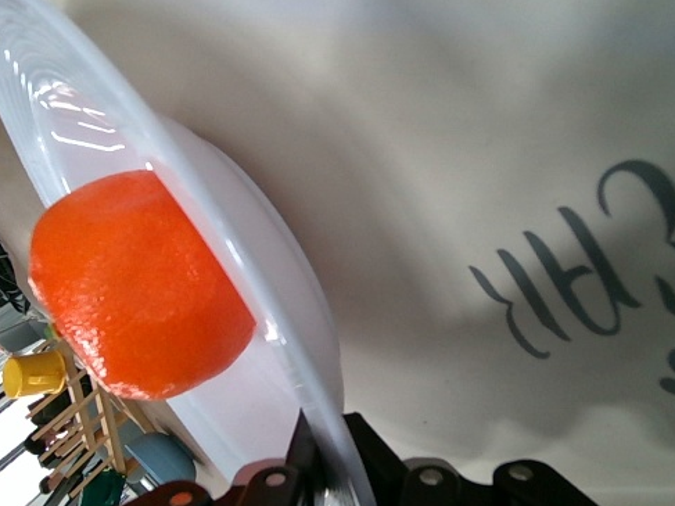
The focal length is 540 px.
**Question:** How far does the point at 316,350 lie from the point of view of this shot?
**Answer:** Depth: 13.8 cm.

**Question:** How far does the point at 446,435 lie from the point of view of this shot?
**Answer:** Depth: 19.5 cm.

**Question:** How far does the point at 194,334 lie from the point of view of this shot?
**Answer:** Depth: 15.1 cm.

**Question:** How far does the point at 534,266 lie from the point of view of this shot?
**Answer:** Depth: 11.5 cm.

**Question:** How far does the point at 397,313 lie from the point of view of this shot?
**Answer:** Depth: 16.6 cm.

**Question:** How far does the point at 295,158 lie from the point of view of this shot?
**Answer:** Depth: 15.0 cm.

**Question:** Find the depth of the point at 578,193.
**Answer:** 9.6 cm, roughly.

